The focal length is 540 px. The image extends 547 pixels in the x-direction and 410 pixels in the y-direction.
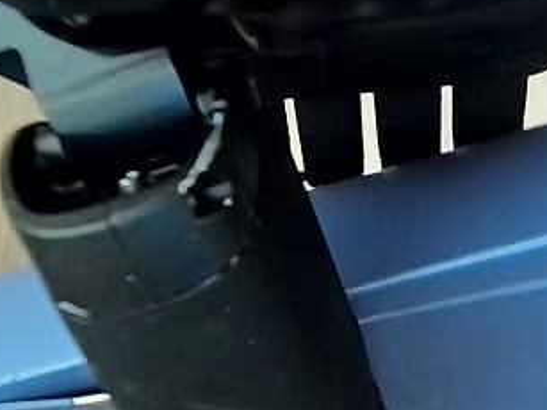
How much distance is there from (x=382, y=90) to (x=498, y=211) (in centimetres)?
2.5

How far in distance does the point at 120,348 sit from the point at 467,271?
4.7cm

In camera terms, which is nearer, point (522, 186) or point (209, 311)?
point (209, 311)

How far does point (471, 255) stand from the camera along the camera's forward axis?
0.242 feet

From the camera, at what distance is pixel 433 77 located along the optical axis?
7.2 centimetres

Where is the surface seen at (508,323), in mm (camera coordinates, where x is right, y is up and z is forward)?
(37, -19, 81)

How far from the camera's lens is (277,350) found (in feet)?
0.20

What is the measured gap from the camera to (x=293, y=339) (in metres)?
0.06

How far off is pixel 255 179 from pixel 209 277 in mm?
11

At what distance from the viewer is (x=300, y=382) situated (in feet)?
0.20

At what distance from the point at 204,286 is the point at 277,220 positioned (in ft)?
0.03

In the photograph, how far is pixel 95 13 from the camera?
0.06m

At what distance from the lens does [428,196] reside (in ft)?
0.28

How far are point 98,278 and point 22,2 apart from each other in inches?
1.09

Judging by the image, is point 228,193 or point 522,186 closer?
point 228,193

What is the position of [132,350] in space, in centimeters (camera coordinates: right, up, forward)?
(-1.5, -1.6, 6.0)

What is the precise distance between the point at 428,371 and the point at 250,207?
5.2 centimetres

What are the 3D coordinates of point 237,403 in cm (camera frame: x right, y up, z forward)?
(-0.4, -2.3, 6.3)

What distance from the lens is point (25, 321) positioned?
10.7 cm

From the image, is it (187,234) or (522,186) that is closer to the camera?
(187,234)

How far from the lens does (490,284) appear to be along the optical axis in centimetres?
7.6
